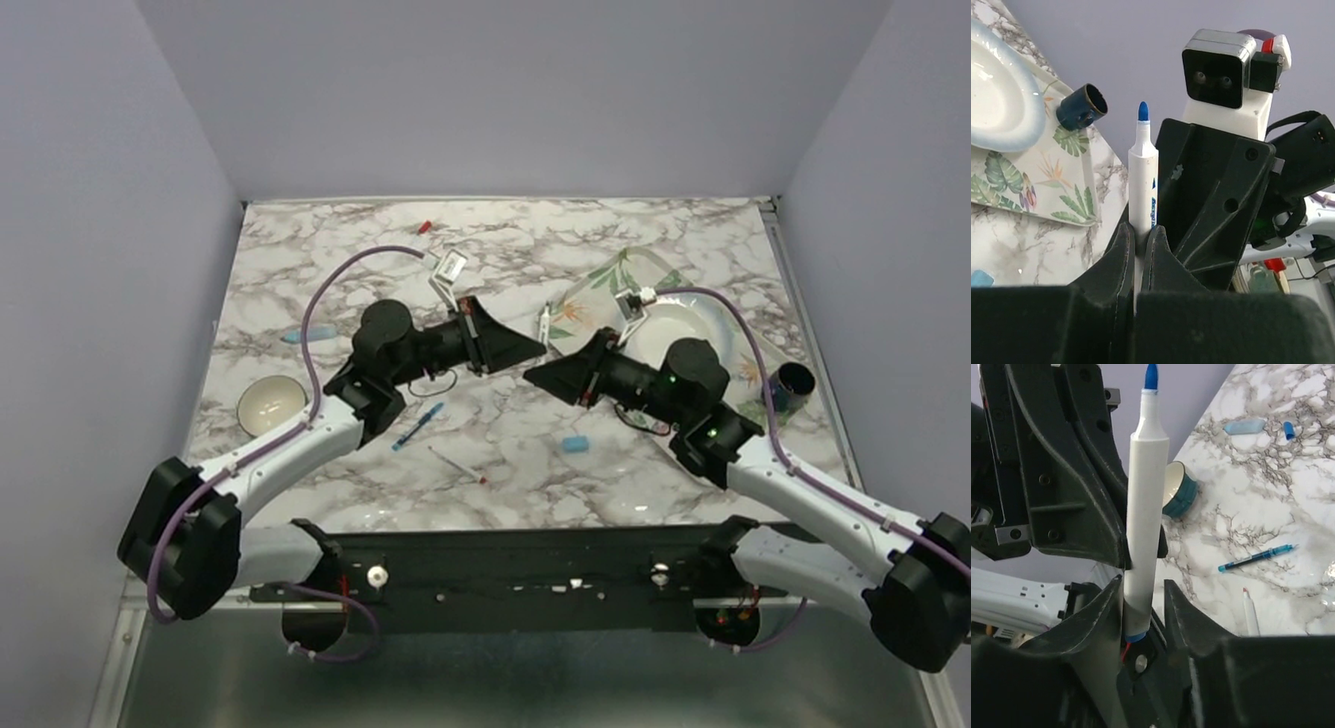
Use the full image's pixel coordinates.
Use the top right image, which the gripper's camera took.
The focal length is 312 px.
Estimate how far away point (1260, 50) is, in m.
0.186
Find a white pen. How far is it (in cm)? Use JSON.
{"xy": [1142, 174], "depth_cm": 12.3}
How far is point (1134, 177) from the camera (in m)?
0.124
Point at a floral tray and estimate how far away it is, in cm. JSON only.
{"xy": [999, 186], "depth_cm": 41.3}
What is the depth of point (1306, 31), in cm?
59.9
